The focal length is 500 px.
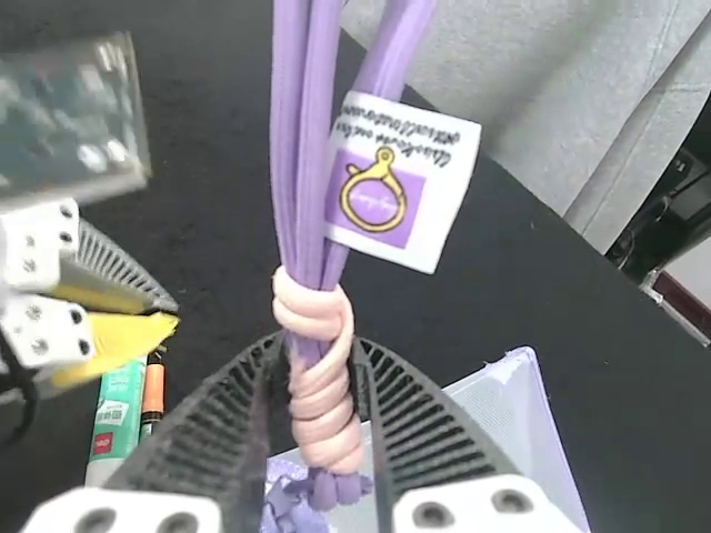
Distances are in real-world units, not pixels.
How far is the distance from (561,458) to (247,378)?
27.5 centimetres

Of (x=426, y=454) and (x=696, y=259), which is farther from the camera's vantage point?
(x=696, y=259)

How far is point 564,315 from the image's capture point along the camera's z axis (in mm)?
385

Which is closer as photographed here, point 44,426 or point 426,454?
point 426,454

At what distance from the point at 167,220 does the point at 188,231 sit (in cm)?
1.5

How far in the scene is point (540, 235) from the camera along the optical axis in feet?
1.407

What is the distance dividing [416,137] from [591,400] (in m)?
0.319

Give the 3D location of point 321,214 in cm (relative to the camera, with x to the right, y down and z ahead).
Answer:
(-0.5, -0.9, 9.8)

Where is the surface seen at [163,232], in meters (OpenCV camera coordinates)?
(-0.116, -0.019, 0.316)

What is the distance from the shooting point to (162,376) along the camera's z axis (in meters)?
0.263

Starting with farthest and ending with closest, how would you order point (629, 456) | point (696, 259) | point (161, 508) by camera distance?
1. point (696, 259)
2. point (629, 456)
3. point (161, 508)

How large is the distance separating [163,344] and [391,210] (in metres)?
0.217

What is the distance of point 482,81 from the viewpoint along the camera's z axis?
0.597 metres

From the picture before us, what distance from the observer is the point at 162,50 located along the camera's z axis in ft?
1.344

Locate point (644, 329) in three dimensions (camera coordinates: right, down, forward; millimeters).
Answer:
(237, 54, 405)

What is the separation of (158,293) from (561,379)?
269 millimetres

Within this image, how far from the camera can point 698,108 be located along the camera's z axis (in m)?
0.508

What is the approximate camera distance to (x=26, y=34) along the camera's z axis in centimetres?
37.2

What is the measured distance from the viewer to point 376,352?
4.66 inches

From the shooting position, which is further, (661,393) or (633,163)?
(633,163)

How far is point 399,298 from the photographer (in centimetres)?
34.4

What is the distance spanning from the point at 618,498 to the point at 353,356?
28.2 centimetres

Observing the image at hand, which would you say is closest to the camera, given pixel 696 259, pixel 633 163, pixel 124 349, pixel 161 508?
pixel 161 508
